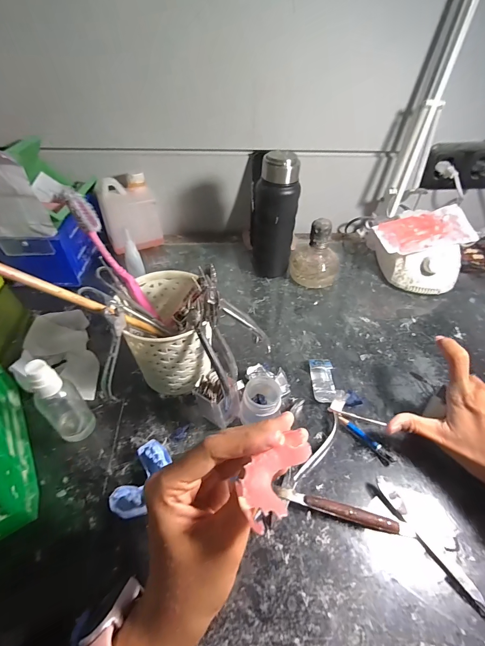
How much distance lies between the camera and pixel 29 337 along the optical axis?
1.296ft

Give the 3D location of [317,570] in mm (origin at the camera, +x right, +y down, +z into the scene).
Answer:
(61, 203, 253)

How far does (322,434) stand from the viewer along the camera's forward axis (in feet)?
1.091

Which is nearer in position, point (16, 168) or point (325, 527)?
point (325, 527)

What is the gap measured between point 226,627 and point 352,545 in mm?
117

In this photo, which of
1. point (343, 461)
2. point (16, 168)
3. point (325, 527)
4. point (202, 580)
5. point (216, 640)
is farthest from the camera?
point (16, 168)

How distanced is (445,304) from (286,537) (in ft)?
1.362

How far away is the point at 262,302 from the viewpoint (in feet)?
1.568

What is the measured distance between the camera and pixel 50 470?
300 mm

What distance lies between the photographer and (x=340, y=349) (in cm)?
41.9

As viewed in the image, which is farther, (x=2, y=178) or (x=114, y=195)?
(x=114, y=195)

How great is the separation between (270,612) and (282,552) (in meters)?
0.039

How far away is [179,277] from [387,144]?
0.466 m

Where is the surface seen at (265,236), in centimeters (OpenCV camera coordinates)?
(3.5, -13.1, 46.5)

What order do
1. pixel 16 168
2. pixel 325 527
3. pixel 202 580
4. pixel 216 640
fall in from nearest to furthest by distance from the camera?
pixel 202 580
pixel 216 640
pixel 325 527
pixel 16 168

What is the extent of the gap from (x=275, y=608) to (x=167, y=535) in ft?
0.460

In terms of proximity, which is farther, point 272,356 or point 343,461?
point 272,356

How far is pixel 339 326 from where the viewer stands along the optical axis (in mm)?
449

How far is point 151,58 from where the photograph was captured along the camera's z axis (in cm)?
68.8

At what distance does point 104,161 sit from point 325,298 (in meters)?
0.453

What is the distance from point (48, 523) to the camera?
268mm

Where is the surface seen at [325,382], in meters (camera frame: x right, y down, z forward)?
(0.102, 0.073, 0.378)

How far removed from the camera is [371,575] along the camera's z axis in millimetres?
253
